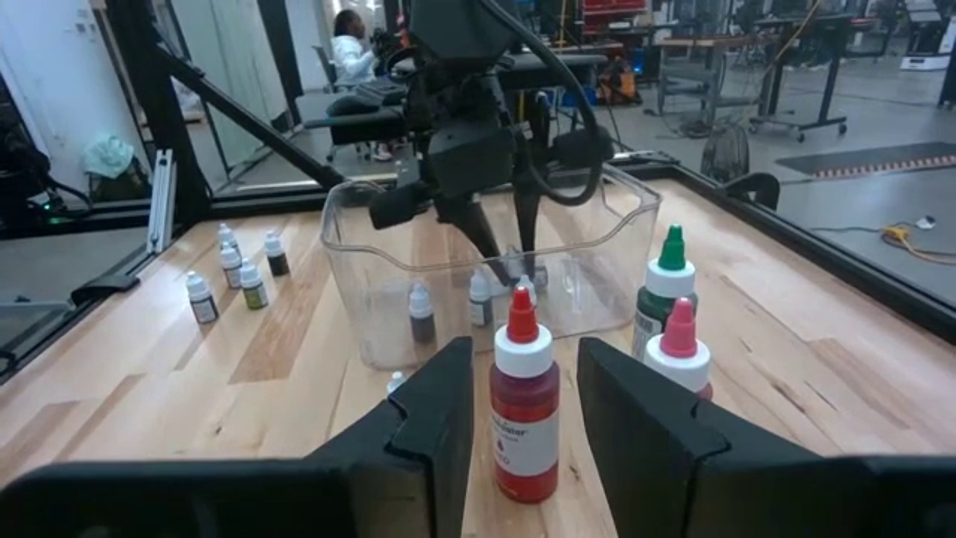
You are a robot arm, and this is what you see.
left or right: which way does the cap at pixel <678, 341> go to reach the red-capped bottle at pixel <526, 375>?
left
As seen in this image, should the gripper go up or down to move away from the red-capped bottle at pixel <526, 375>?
up
